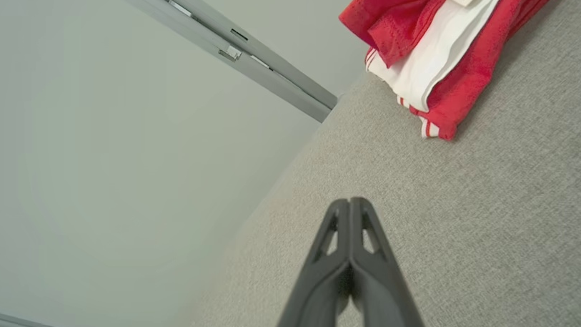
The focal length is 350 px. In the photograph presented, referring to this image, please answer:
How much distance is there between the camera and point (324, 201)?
1.042ft

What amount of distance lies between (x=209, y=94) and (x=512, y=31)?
2.045 feet

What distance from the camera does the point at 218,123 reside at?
783 millimetres

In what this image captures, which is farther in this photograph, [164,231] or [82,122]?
[164,231]

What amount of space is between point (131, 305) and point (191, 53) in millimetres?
744

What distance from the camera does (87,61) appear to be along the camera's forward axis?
703 mm

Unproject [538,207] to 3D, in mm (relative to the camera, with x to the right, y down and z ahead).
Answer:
(116, 20, 151)

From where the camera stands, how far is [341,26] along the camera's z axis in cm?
70.5

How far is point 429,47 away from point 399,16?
0.034 m

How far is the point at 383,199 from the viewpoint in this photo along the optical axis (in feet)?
0.809

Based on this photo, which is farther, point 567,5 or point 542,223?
point 567,5

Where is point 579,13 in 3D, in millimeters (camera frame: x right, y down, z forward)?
(158, -83, 174)

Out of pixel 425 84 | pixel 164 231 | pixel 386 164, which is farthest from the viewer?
pixel 164 231

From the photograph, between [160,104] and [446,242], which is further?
[160,104]

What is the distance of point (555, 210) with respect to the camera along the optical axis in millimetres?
143

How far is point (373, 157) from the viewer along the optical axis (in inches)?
11.01

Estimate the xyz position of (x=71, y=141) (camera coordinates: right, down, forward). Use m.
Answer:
(-0.446, -0.045, 0.777)

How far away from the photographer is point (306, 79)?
754 millimetres

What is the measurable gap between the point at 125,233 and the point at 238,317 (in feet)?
2.099

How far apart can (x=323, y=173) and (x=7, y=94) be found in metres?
0.688

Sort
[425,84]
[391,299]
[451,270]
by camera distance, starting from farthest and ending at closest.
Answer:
1. [425,84]
2. [451,270]
3. [391,299]

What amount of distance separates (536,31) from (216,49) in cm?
60.5

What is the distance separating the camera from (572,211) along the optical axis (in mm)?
138
